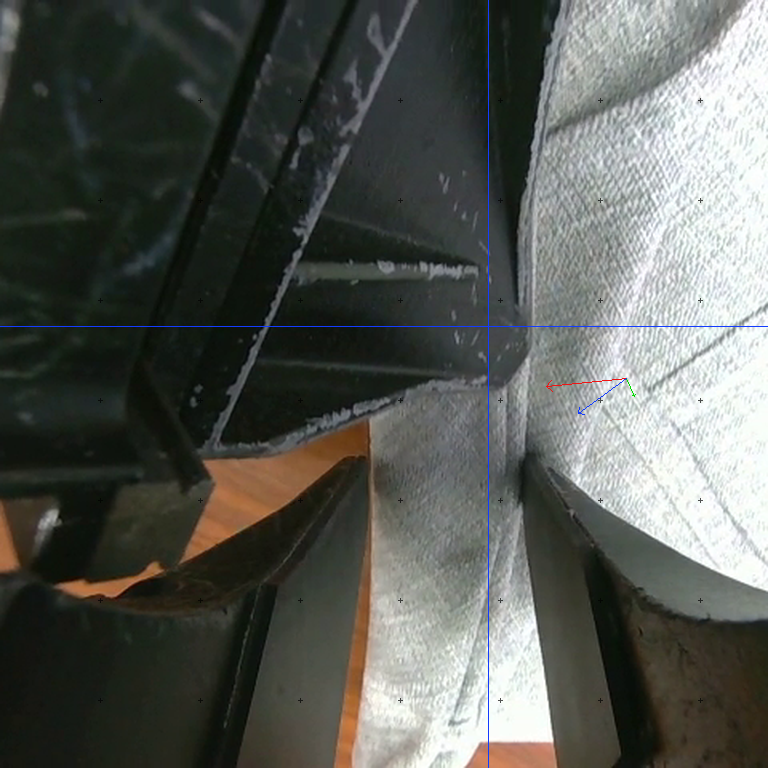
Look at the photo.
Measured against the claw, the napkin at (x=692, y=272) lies right.
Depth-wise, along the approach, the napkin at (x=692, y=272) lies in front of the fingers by 0.025m.
